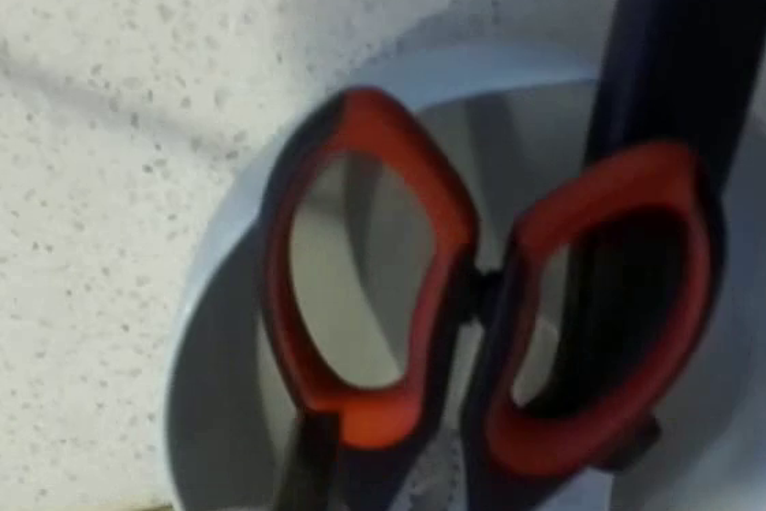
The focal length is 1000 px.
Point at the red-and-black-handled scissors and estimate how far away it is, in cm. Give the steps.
Position in the image: (529, 448)
Edge pixels: (261, 293), (682, 366)
Size in pixels = √((682 − 261)² + (366 − 293)²) = 427 px
Actual size ≈ 8.7 cm
Distance from the camera = focal length × actual size / size in pixels = 1000 × 8.7 / 427 = 20.4 cm
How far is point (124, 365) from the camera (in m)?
0.293
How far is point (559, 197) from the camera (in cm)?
18.7
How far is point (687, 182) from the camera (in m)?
0.185
